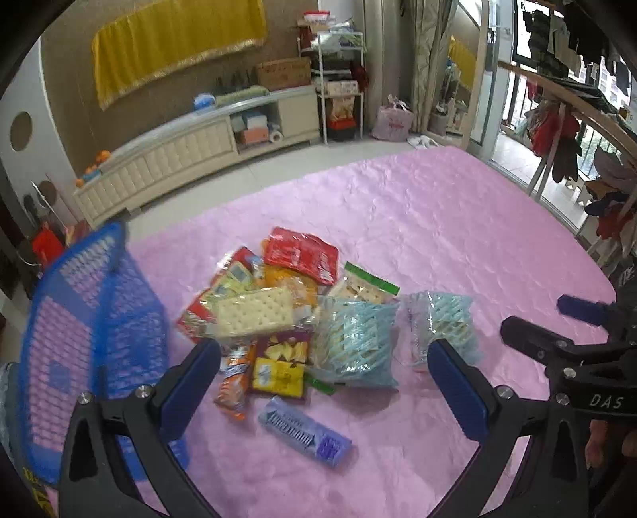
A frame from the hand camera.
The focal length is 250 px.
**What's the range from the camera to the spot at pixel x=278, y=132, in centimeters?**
133.8 centimetres

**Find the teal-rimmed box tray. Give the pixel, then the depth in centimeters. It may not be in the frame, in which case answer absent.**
absent

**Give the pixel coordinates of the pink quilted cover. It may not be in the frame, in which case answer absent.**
x=458, y=223

